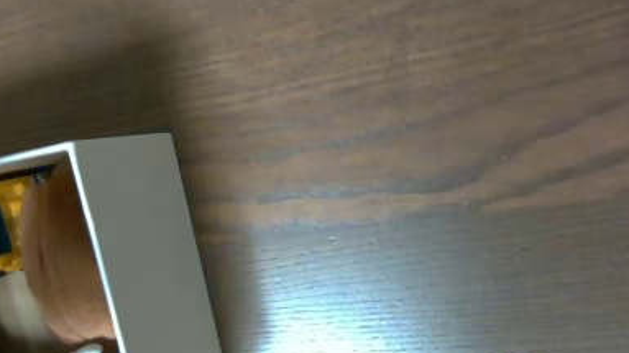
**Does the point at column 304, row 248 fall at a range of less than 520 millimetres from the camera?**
Yes.

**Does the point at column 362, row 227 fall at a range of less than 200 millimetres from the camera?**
No.

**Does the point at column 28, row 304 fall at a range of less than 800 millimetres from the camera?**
Yes.

